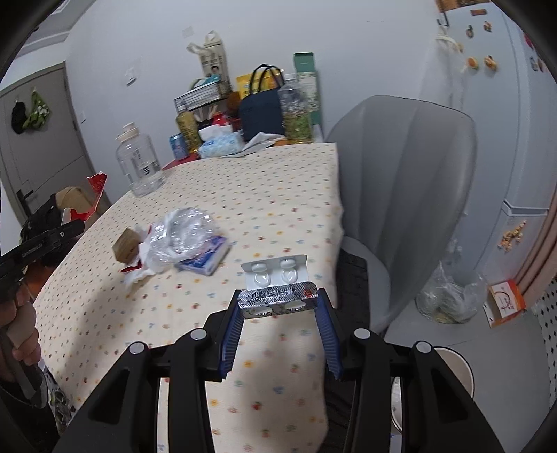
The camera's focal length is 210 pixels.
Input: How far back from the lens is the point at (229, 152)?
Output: 63.2 cm.
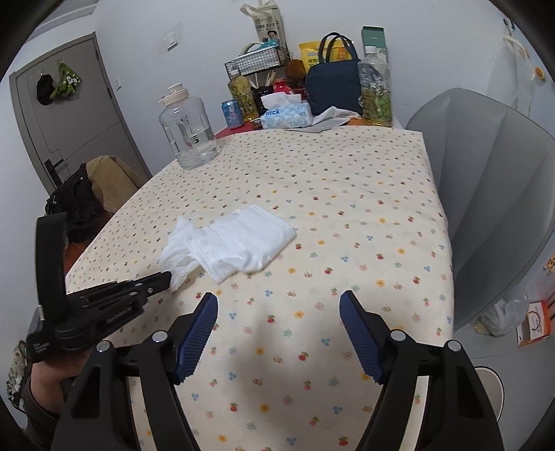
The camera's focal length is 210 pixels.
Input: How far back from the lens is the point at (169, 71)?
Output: 87.7 cm.
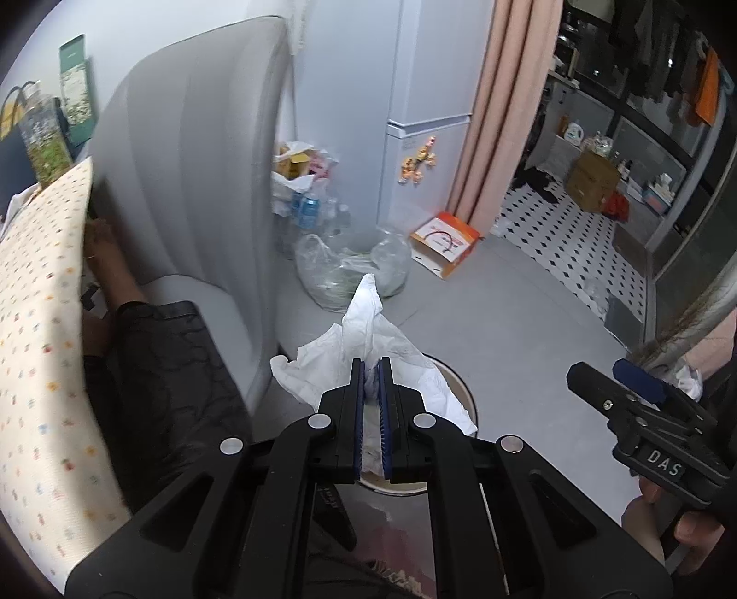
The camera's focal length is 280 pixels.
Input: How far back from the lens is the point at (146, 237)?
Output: 42.9 cm.
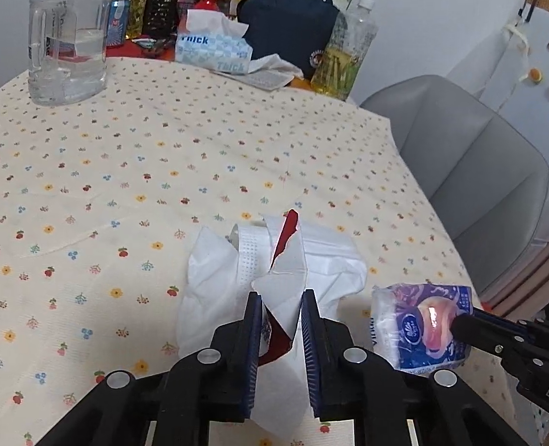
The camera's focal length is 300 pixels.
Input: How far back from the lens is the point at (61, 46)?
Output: 24.3 cm.
